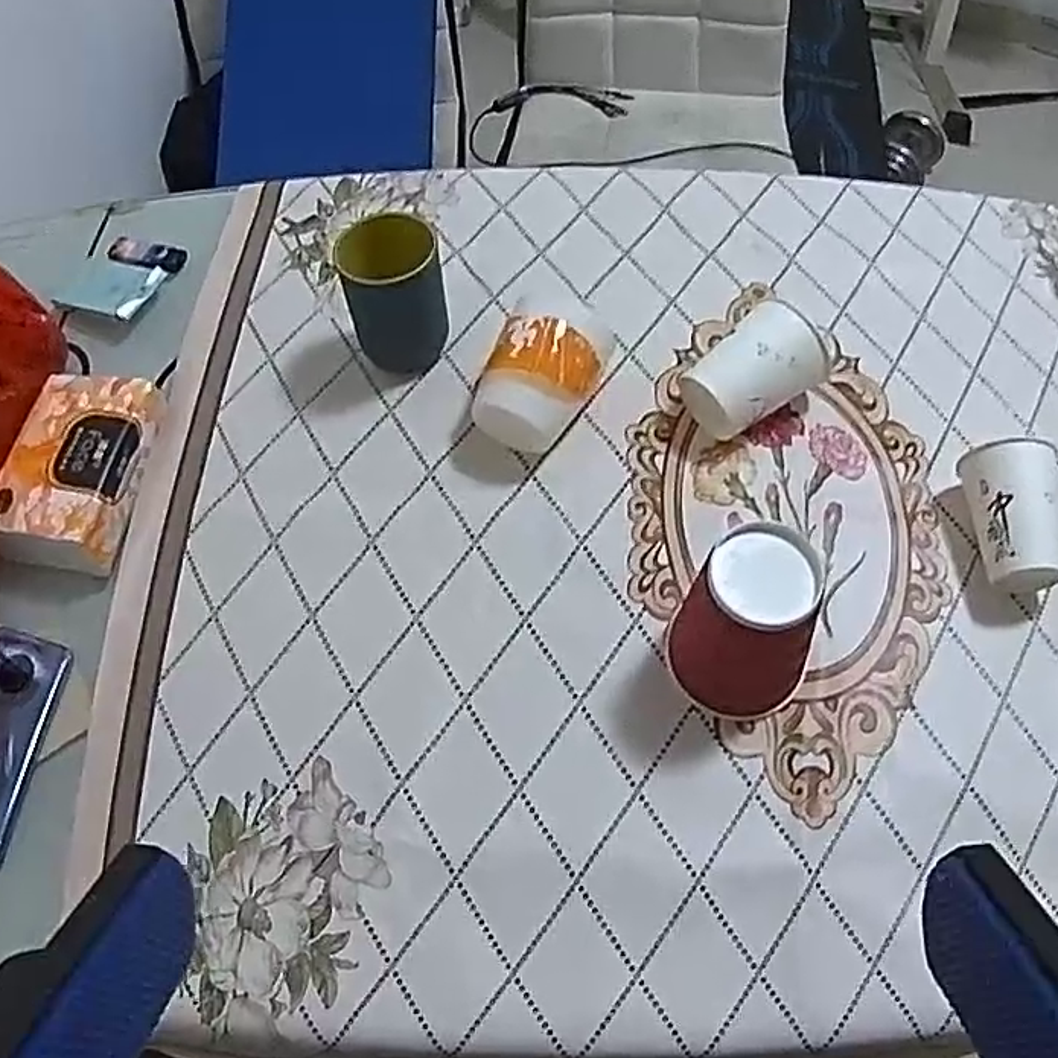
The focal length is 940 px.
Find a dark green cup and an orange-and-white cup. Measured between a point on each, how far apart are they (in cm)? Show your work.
Dark green cup: at (391, 291), depth ~ 57.1 cm
Orange-and-white cup: at (541, 379), depth ~ 57.0 cm
Gap in the image plane ~ 11.3 cm
Depth gap = 57.1 - 57.0 = 0.1 cm
Distance = sqrt(gap in the image plane**2 + depth gap**2) = sqrt(11.3**2 + 0.1**2) = 11.3 cm
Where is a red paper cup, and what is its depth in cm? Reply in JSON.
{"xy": [742, 626], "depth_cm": 45.3}
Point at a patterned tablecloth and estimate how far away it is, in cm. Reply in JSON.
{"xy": [487, 768], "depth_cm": 52.6}
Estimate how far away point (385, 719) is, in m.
0.54
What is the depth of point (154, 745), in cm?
53.4
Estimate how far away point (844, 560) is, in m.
0.58
